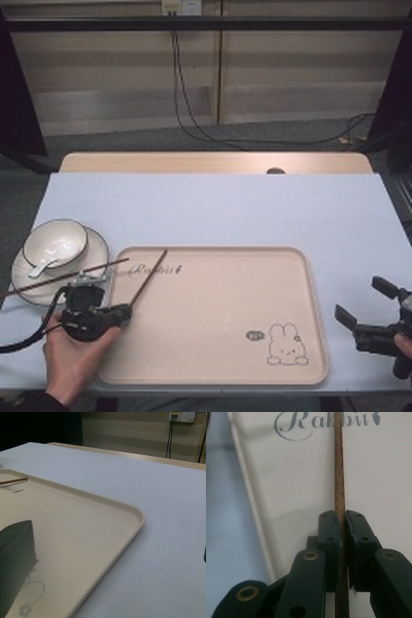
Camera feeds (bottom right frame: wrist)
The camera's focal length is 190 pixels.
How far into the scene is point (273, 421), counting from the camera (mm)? Approximately 140mm.
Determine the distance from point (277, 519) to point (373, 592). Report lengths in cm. They're about 6.6cm apart.
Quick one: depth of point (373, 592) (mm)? Looks like 73mm.
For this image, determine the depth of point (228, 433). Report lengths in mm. Roughly 129mm from the viewpoint.
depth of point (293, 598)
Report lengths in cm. The depth is 5.2cm.
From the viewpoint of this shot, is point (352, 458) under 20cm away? yes
